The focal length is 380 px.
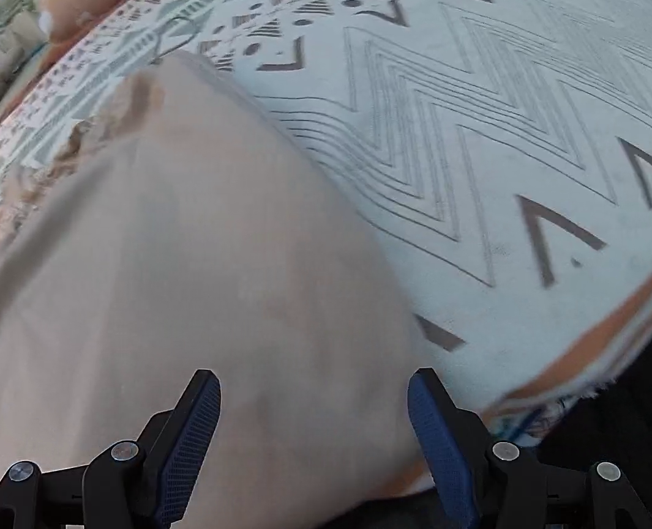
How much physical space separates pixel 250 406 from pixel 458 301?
0.091m

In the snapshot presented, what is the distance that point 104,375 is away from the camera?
15.3 cm

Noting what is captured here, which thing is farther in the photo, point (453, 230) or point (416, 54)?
point (416, 54)

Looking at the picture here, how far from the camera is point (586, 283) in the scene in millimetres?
134

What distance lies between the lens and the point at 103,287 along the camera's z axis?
0.584ft

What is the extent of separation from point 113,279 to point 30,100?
70.1cm

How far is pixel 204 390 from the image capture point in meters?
0.099

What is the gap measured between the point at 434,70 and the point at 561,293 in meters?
0.150

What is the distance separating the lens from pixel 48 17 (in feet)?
2.075

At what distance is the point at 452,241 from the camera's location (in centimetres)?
15.9

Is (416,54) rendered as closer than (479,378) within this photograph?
No

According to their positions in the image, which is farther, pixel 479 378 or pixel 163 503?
pixel 479 378

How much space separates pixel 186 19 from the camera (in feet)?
1.274

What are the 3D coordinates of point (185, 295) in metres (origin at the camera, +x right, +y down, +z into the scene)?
(-0.061, 0.013, 0.156)

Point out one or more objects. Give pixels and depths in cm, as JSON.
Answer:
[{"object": "bedspread", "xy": [520, 104], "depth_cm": 17.0}]

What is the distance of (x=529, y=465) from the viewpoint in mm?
65

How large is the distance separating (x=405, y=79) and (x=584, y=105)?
0.107m

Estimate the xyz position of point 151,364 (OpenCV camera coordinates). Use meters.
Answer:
(-0.076, 0.043, 0.148)
